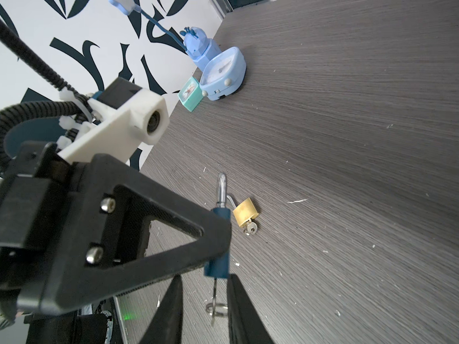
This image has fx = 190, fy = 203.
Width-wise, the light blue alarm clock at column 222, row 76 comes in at 4 inches.
